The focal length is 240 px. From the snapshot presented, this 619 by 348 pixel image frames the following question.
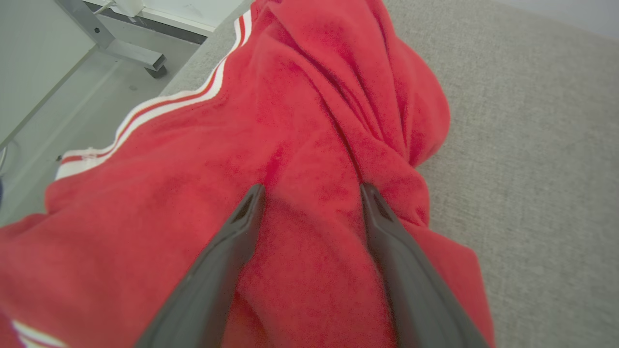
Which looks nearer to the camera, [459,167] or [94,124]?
[459,167]

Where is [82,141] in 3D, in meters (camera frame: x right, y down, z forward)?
(-0.548, -0.100, 0.538)

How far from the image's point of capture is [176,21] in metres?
0.521

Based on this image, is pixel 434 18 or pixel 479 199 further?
pixel 434 18

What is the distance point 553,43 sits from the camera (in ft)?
0.487

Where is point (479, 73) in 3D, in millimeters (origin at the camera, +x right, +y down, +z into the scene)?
(101, -66, 136)

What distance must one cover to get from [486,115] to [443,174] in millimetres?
46

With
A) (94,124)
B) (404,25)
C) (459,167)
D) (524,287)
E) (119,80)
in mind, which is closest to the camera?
(524,287)

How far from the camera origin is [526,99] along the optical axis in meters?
0.126

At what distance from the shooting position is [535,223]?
9.9cm

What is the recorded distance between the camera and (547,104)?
12.5 centimetres

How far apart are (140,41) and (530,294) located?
0.881m

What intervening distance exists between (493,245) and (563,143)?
0.073 m

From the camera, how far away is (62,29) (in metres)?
0.492

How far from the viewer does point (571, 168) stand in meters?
0.109

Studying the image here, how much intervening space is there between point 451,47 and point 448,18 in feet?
0.113

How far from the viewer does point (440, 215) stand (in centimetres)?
10.3
